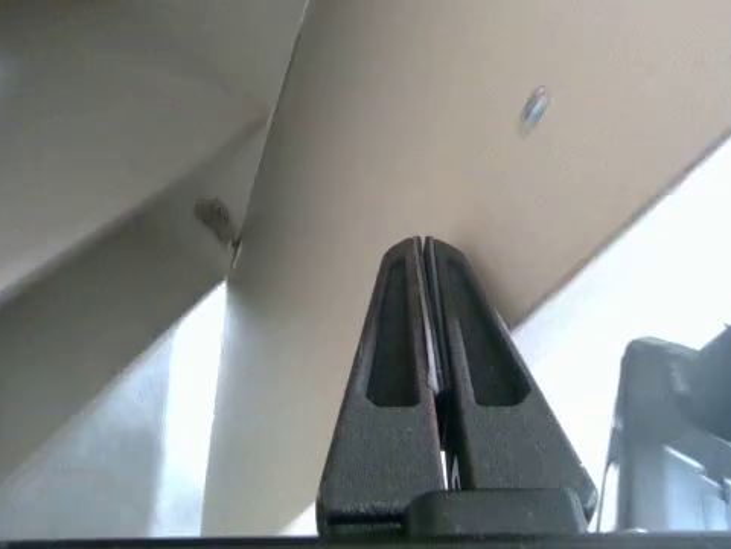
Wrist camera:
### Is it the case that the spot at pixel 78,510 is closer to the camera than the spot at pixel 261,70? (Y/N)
N

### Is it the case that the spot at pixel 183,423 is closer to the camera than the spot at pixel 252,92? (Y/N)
N

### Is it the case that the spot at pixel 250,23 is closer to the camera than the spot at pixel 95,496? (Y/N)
Y

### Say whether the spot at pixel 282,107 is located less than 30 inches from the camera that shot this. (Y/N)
Y

